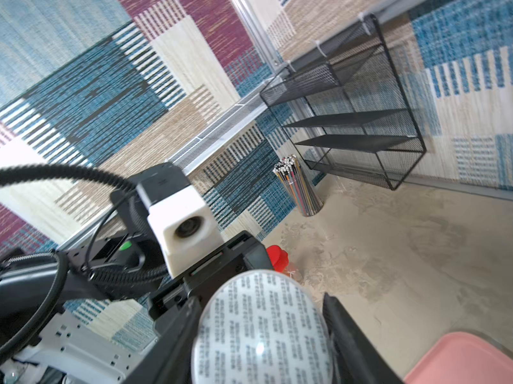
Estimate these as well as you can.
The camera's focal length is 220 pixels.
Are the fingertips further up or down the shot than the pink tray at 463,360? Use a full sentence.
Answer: In the shot, the fingertips appear further up.
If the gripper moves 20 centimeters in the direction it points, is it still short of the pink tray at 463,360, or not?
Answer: Nope
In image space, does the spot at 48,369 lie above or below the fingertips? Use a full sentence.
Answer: In the 2D image, the spot at 48,369 is below the fingertips.
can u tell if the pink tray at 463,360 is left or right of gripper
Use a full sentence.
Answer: To bring the tool in line with the pink tray at 463,360, nudge it right.
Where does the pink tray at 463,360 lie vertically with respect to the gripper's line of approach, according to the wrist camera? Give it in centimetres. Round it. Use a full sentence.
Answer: In the gripper frame, the pink tray at 463,360's up/down displacement from the approach line is 24 centimeters down.
